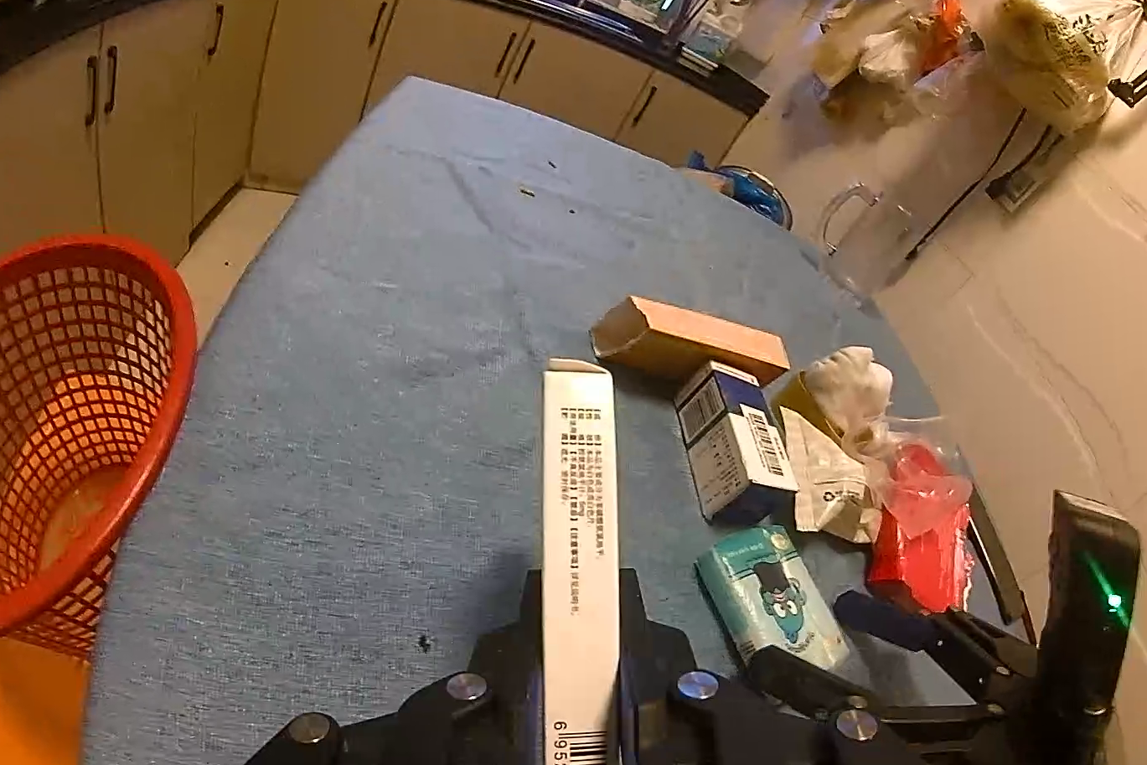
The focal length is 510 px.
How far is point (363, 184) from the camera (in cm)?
27.2
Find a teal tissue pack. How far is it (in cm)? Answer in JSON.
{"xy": [755, 576], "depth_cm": 20.2}
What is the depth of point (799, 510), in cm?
23.6
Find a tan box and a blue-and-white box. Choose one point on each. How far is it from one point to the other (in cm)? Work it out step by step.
Tan box: at (643, 333), depth: about 23.8 cm
Blue-and-white box: at (732, 440), depth: about 22.7 cm
Gap across the image: about 6.4 cm
Depth gap = 23.8 - 22.7 = 1.1 cm
Distance = sqrt(gap across the image^2 + depth gap^2) = sqrt(6.4^2 + 1.1^2) = 6.5 cm
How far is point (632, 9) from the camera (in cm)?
132.8
